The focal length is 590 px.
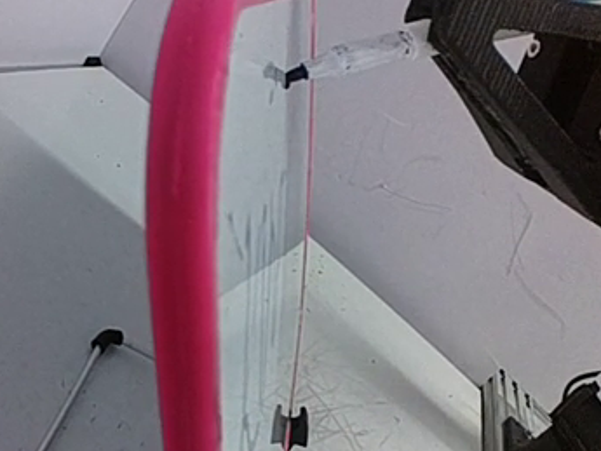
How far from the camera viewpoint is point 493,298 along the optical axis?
78.6 cm

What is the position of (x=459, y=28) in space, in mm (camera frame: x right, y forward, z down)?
(43, 148, -52)

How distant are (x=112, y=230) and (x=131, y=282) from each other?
0.215 feet

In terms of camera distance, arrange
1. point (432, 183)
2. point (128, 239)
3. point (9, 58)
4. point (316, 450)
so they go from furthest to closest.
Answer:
point (432, 183)
point (9, 58)
point (128, 239)
point (316, 450)

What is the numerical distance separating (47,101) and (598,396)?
0.691m

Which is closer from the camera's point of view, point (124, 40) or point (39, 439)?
point (39, 439)

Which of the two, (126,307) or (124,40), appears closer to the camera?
(126,307)

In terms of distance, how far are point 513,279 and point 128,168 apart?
0.516 metres

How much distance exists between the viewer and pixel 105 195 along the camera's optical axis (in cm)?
54.5

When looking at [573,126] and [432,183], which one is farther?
[432,183]

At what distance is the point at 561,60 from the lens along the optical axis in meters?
0.176

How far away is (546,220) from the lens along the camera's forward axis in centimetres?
74.3

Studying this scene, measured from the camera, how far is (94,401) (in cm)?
34.5

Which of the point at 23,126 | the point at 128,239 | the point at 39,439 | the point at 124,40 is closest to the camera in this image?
the point at 39,439

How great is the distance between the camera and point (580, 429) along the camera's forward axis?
0.578 metres

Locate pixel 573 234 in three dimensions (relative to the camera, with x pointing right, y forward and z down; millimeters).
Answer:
(365, 737, 6)

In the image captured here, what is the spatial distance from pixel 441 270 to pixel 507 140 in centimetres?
64.0

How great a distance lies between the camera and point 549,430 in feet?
2.052

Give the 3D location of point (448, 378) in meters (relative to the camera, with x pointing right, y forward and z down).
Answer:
(0.194, 0.733, 0.193)

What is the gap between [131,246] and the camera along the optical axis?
509 millimetres

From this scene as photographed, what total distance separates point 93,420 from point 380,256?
1.773ft

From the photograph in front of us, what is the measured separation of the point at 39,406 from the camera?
1.026 ft

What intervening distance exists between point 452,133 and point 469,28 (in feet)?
2.044
